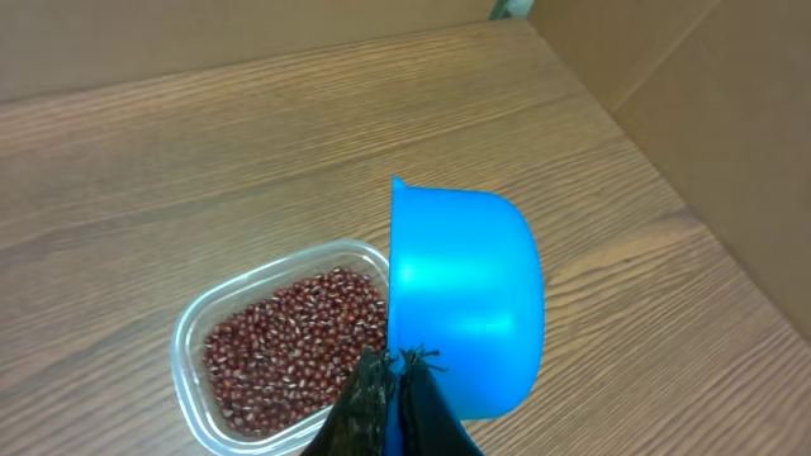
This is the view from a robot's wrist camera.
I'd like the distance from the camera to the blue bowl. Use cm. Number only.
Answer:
10.1
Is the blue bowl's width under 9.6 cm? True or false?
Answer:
True.
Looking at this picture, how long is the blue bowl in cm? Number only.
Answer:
6.3
